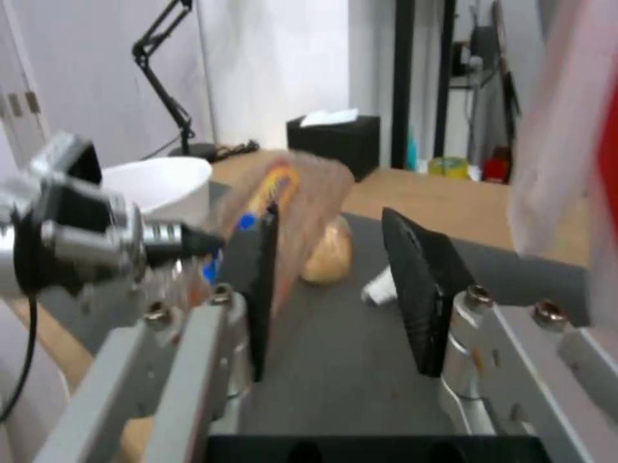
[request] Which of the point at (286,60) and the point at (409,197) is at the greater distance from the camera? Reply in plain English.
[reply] The point at (286,60) is further away.
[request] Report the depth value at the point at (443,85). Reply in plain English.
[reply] 1.31 m or so.
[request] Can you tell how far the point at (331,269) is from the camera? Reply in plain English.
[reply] The point at (331,269) sits about 0.41 m away.
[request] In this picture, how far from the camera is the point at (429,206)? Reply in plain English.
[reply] Estimated at 0.59 m.
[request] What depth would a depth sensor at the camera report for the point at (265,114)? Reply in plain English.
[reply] Close to 1.02 m.
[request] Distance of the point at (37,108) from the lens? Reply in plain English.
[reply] 0.90 m.
